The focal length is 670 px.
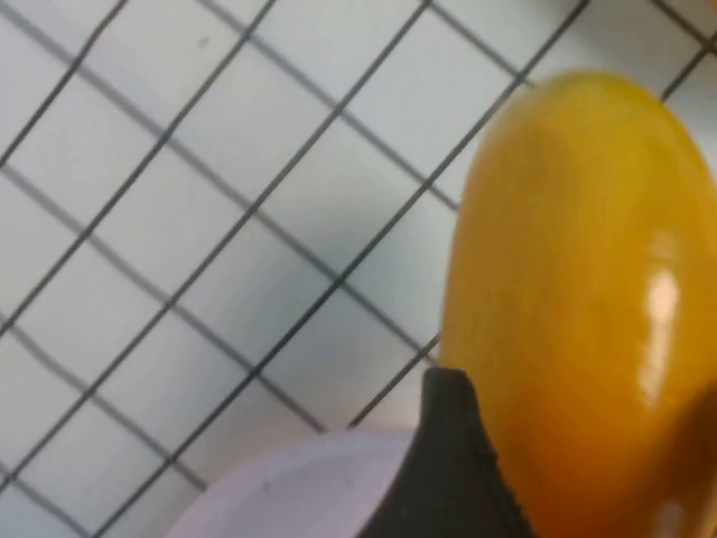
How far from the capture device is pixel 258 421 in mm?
261

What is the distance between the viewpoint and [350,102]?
24.5 centimetres

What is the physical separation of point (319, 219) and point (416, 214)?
0.036 m

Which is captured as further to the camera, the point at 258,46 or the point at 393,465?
the point at 258,46

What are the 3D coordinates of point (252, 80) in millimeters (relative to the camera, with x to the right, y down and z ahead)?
(-37, -72, 247)

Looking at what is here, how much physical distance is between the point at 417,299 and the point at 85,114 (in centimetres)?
14.2

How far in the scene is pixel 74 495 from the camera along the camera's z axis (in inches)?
10.94

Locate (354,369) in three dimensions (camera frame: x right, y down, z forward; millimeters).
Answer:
(0, 35, 256)

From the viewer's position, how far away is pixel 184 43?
248 millimetres

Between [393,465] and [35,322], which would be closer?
[393,465]

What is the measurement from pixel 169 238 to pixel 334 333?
2.86 inches

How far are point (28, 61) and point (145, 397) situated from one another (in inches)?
5.32

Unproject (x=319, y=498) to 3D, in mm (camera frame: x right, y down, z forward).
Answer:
(-13, 86, 265)

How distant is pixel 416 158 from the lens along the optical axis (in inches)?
9.65

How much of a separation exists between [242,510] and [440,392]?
0.189 m

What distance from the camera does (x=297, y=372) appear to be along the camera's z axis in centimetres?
25.9

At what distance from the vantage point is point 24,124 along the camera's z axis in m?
0.259

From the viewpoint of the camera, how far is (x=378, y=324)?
25.5 centimetres

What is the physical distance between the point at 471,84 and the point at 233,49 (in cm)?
8.6

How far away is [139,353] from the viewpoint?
0.267 meters
